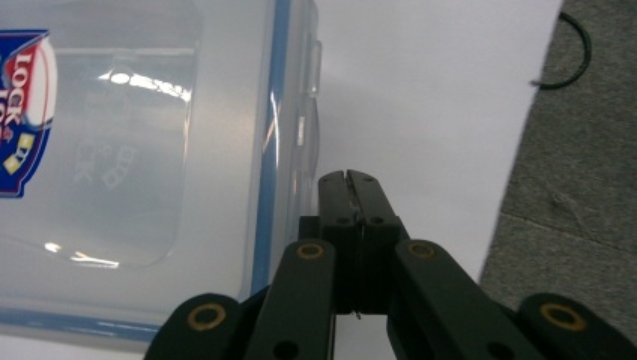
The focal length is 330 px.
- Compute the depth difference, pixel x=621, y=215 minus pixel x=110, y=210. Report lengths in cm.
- Roughly 66.5 cm
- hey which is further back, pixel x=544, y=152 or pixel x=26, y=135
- Pixel x=544, y=152
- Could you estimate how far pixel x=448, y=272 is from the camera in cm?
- Roughly 6.5 cm
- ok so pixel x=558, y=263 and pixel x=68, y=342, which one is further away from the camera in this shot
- Pixel x=558, y=263
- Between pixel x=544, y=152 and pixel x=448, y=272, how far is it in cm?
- Roughly 100.2 cm
